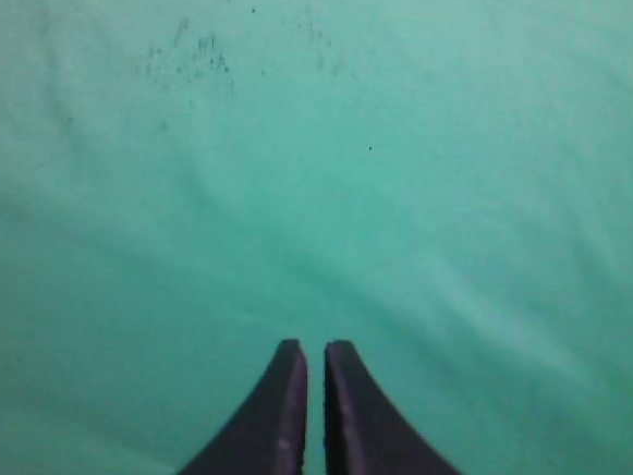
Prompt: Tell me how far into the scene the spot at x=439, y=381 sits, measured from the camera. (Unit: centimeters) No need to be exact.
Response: 28 centimeters.

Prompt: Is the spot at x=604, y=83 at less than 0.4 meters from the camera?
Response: Yes.

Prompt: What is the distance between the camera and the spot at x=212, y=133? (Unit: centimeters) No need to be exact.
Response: 31 centimeters.

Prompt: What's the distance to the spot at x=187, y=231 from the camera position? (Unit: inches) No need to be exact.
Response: 11 inches.

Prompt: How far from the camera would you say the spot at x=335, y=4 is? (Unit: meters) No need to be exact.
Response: 0.33 meters.

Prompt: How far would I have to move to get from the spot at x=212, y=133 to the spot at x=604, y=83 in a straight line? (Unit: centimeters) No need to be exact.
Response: 24 centimeters.

